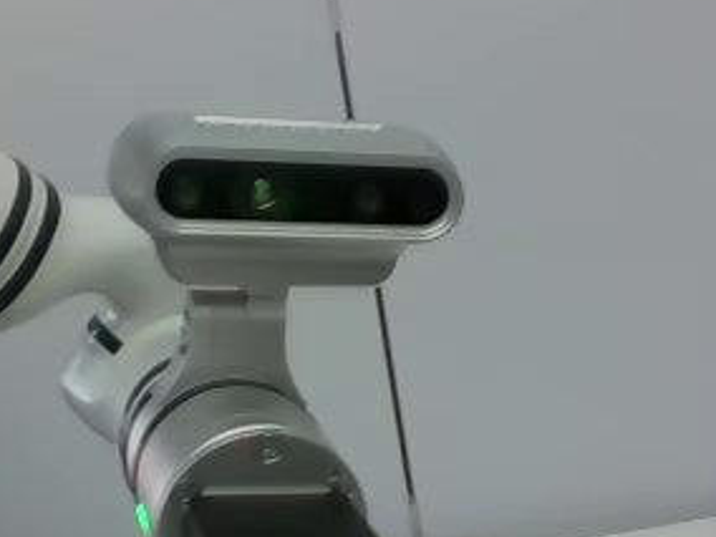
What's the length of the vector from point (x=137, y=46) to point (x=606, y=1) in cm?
25.2

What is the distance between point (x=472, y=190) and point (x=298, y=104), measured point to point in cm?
10.6

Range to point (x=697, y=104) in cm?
84.4

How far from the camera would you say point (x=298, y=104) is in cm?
82.8

